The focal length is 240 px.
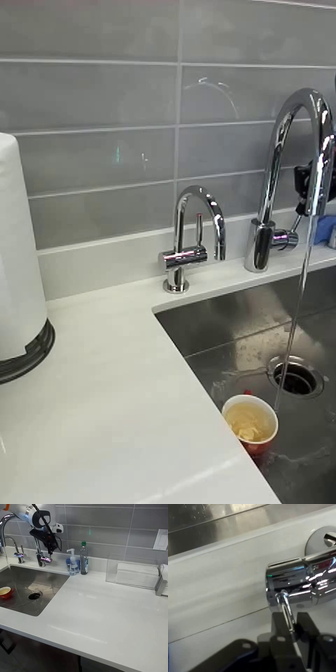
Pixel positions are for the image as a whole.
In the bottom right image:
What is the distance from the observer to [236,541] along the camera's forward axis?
259mm

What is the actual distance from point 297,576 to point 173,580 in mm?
127

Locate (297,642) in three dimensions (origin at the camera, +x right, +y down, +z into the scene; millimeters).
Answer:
(30, 36, 161)

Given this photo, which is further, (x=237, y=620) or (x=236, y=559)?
(x=237, y=620)

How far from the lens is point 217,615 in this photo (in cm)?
28.4

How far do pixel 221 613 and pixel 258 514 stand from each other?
0.185 m

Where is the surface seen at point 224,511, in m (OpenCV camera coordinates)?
(-0.045, -0.127, 0.411)

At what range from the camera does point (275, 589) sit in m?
0.206

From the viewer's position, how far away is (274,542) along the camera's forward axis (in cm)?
27.2

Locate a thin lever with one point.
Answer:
[287, 609]

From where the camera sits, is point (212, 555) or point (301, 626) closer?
point (301, 626)

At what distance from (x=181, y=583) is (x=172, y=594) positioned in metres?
0.015

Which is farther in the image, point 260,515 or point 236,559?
point 260,515

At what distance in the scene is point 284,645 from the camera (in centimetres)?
12.0

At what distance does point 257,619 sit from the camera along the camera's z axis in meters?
0.286

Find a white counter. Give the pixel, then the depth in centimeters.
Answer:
[190, 588], 26.0 centimeters

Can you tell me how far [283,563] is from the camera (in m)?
0.221

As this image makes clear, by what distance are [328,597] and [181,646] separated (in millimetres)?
165

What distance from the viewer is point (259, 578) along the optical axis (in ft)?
0.928
